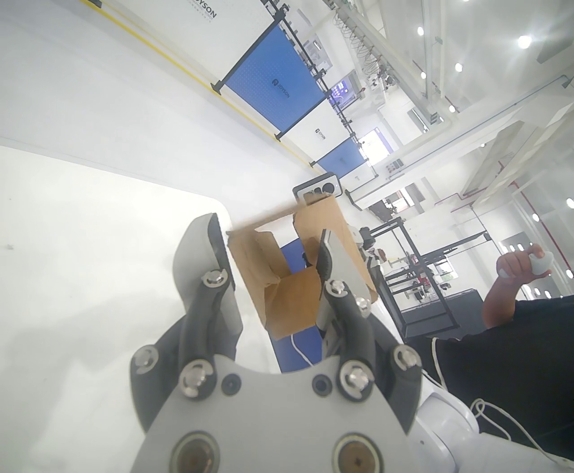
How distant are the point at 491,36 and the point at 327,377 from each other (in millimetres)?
6126

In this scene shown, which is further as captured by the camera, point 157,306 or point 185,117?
point 185,117

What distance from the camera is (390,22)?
443.5 cm

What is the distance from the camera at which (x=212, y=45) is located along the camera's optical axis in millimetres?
2381

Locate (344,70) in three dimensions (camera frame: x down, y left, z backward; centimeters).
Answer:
(-380.5, -149.5, -474.9)

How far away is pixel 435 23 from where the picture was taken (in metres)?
3.562

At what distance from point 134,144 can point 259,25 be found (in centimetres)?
215.7

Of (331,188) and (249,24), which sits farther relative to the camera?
(249,24)

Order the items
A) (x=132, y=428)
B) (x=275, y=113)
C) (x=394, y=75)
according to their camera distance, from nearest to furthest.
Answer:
1. (x=132, y=428)
2. (x=275, y=113)
3. (x=394, y=75)

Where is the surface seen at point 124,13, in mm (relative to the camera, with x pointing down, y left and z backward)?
(-2222, 1538, -1894)

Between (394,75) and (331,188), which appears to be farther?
(394,75)

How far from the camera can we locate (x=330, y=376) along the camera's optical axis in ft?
0.198

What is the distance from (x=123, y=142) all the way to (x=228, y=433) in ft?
5.723

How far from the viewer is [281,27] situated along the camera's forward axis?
2.445 m

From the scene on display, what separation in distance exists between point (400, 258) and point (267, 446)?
6271 mm

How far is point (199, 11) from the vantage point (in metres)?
2.064

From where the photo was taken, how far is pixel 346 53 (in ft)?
14.803

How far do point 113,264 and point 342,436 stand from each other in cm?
44.5

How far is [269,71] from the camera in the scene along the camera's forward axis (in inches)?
110.96

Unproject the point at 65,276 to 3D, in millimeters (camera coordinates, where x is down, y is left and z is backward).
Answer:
(60, 324, -308)

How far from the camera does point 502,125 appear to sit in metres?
3.983

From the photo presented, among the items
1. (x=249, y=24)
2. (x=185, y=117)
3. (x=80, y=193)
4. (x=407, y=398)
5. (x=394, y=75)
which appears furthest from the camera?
(x=394, y=75)

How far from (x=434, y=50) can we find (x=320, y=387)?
249.11 inches
